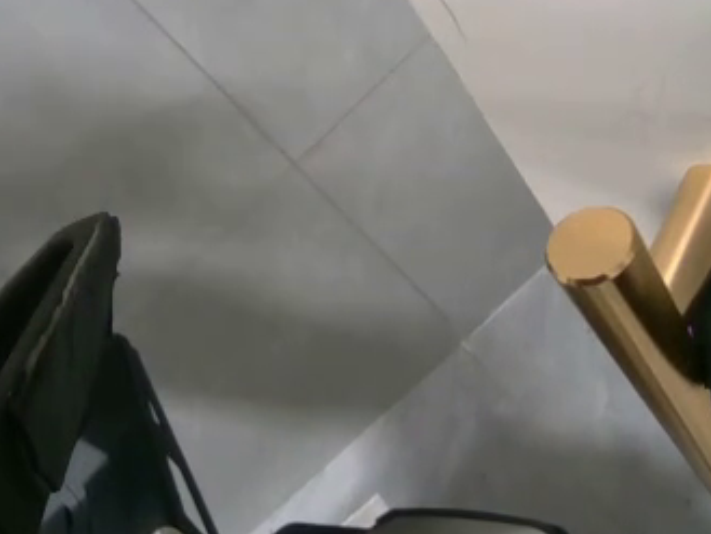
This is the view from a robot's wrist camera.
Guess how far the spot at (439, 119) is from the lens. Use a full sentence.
The spot at (439, 119) appears at a camera distance of 69.9 centimeters.
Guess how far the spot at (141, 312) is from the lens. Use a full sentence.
The spot at (141, 312) appears at a camera distance of 70.1 centimeters.
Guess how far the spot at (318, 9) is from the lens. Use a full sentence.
The spot at (318, 9) appears at a camera distance of 59.0 centimeters.
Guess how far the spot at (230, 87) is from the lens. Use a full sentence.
The spot at (230, 87) appears at a camera distance of 59.9 centimeters.
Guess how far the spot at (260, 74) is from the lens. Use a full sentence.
The spot at (260, 74) appears at a camera distance of 60.2 centimeters.
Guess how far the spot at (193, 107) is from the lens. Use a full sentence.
The spot at (193, 107) appears at a camera distance of 59.8 centimeters.
